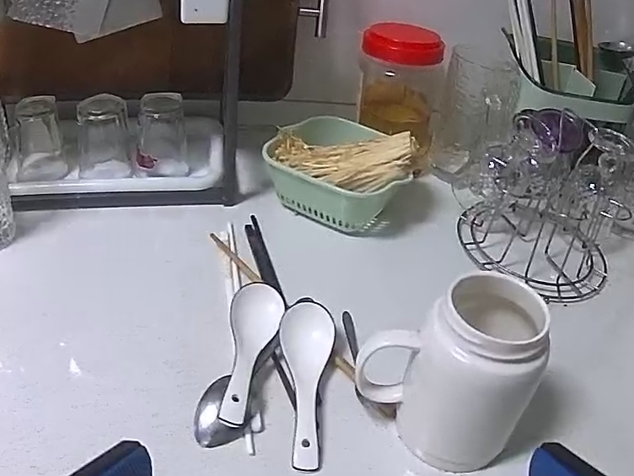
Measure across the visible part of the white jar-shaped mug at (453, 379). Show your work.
True span ≈ 13.9 cm
Opposite edges: (397, 429), (544, 300)
Apparent span = √((544 - 397)² + (429 - 300)²) = 196 px
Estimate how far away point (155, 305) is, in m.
0.526
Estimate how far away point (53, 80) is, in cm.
60.6
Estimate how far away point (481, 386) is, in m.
0.385
